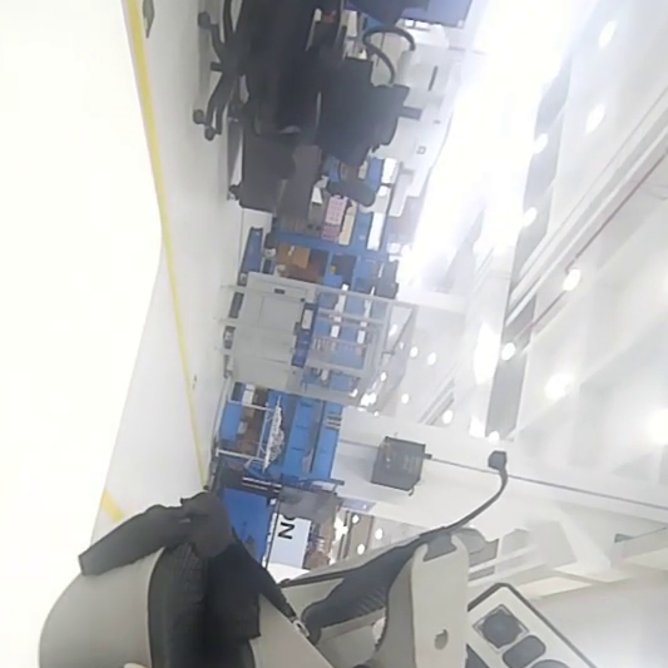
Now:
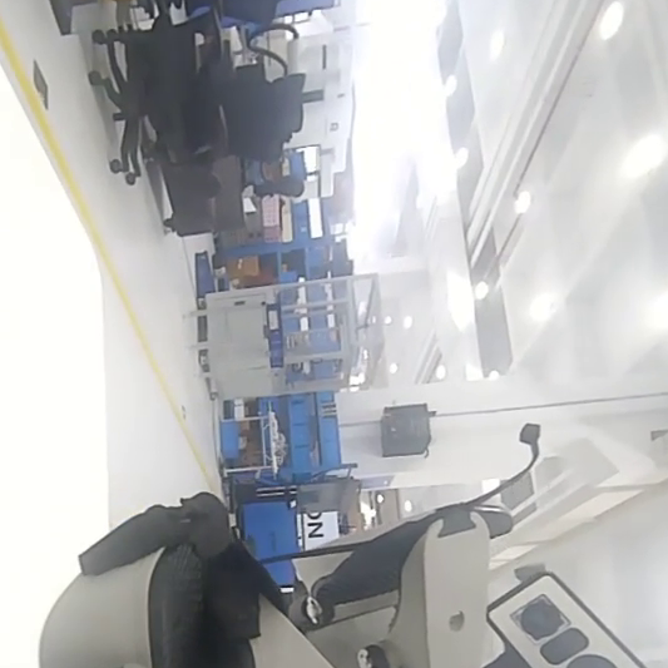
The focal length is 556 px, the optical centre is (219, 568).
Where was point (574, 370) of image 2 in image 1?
[568, 455]
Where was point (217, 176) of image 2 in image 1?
[296, 160]
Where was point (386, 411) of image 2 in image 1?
[386, 440]
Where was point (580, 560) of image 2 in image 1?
hidden
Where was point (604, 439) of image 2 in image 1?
[573, 527]
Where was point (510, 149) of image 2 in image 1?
[575, 226]
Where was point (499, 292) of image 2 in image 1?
[523, 358]
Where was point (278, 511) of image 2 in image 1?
[256, 505]
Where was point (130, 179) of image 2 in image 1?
[209, 135]
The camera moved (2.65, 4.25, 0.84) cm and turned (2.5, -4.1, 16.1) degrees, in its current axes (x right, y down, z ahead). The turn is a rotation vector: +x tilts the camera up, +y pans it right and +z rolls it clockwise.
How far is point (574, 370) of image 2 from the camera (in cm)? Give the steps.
In image 1: (568, 455)
Lens distortion: small
With the camera's turn undone = (568, 455) rotated by (-2.5, 4.1, -16.1) degrees = (577, 374)
Parallax in y = 374 - 370 = 4 px, too small to triangulate
Depth ~ 516.9 cm
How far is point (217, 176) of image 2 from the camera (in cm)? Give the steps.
In image 1: (296, 160)
Lens distortion: small
With the camera's turn undone = (296, 160) rotated by (-2.5, 4.1, -16.1) degrees = (223, 183)
Parallax in y = 183 - 176 = 7 px, too small to triangulate
Depth ~ 362.4 cm
